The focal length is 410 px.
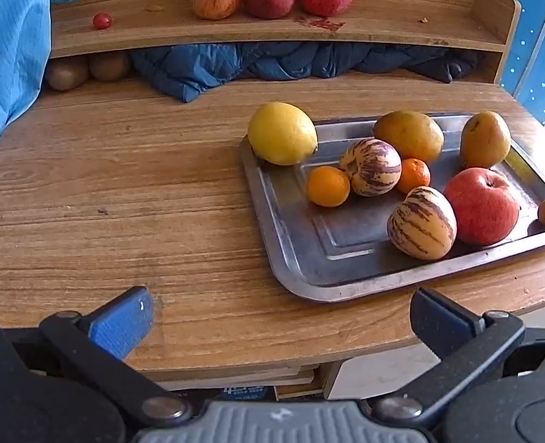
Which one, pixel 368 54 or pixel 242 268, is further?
pixel 368 54

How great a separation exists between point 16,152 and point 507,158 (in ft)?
1.798

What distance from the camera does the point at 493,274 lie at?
295 millimetres

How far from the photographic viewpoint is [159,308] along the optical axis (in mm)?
268

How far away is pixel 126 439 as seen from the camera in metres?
0.054

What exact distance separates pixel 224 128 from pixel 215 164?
0.200 ft

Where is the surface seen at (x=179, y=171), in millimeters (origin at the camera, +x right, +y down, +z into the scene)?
(-86, -45, 365)

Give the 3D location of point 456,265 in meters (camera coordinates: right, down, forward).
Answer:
(0.139, 0.035, 0.283)

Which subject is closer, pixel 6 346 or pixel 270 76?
pixel 6 346

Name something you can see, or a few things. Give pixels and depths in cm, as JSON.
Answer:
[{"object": "yellow lemon", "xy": [282, 133], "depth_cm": 34.9}, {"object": "steel tray", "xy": [321, 250], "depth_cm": 31.0}, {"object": "red apple", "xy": [482, 205], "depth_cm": 28.4}, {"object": "small red tomato", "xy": [101, 20], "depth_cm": 44.1}]

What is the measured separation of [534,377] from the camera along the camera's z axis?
0.062m

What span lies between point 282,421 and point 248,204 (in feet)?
0.940

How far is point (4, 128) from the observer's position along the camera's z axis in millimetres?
404

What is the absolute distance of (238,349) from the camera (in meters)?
0.252

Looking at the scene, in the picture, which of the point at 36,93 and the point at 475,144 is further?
the point at 36,93

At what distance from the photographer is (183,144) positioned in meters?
0.396

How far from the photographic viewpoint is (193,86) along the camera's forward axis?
1.493 ft

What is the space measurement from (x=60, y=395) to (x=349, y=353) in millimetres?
222
